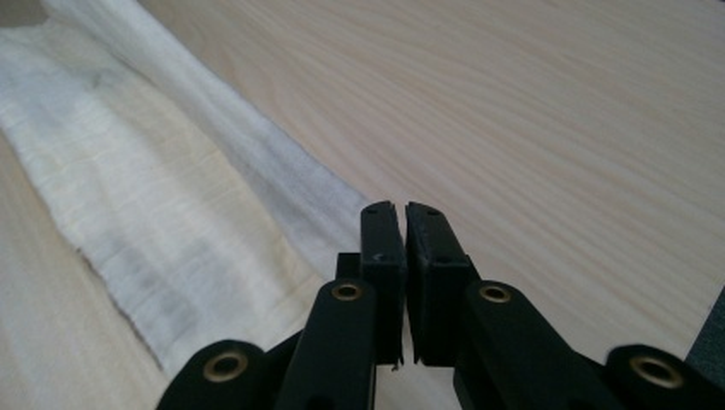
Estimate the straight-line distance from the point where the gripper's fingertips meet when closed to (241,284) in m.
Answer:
0.06

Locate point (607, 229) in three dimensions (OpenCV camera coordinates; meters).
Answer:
(0.114, 0.012, 0.171)

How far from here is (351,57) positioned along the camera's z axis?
239 mm

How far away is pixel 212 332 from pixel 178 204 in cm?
7.1

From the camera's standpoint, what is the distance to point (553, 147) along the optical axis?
0.656 feet

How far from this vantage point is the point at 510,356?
0.176ft

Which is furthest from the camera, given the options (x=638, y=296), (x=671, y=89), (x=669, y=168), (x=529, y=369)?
(x=671, y=89)

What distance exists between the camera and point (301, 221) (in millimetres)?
155

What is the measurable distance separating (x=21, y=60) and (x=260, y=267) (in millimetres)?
212

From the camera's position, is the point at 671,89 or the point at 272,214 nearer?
the point at 272,214

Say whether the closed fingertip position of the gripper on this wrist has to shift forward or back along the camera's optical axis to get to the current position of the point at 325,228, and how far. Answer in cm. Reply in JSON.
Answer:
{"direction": "forward", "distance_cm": 3.6}

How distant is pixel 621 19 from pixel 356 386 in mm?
343

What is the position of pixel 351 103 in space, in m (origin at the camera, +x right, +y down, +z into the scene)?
(-0.006, -0.059, 0.215)

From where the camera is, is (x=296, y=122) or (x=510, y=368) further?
(x=296, y=122)

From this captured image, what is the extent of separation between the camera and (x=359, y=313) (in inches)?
2.51

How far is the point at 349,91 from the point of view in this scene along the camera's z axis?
0.22m

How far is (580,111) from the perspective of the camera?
21.7cm

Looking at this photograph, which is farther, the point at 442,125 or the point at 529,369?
the point at 442,125

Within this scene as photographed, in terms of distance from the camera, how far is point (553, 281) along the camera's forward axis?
156mm

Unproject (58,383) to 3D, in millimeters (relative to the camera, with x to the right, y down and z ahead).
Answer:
(-105, 62, 128)

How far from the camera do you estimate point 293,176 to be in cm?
16.7

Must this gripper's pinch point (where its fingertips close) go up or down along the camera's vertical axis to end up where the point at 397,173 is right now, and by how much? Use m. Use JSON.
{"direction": "up", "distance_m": 0.022}

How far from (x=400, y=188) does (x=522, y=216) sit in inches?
2.29

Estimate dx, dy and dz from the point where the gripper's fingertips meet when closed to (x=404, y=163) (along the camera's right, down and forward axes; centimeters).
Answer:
(1.3, -2.8, 7.8)

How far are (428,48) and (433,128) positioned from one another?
0.249ft

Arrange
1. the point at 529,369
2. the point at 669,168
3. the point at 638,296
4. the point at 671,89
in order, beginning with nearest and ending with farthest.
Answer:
the point at 529,369 → the point at 638,296 → the point at 669,168 → the point at 671,89

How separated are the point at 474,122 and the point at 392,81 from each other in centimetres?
5.6
